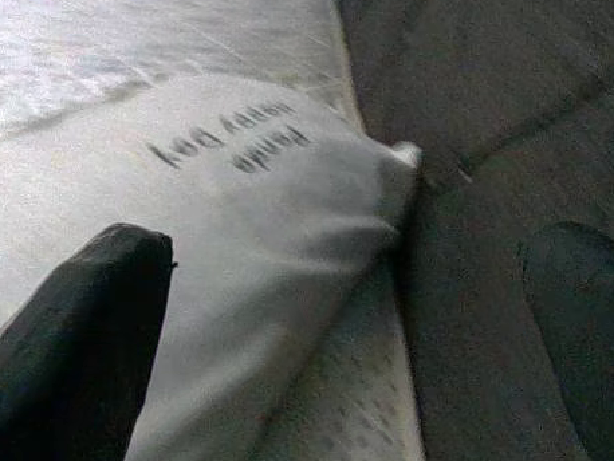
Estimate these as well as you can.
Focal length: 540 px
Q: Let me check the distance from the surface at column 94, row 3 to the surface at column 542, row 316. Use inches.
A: 41.9 inches
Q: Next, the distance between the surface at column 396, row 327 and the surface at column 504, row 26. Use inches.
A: 10.9 inches
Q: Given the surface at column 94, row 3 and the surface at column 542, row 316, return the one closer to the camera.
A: The surface at column 542, row 316
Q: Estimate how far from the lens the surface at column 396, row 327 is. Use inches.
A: 20.5 inches
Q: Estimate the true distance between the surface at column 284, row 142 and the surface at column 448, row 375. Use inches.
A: 8.7 inches
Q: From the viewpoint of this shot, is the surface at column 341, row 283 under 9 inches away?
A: No
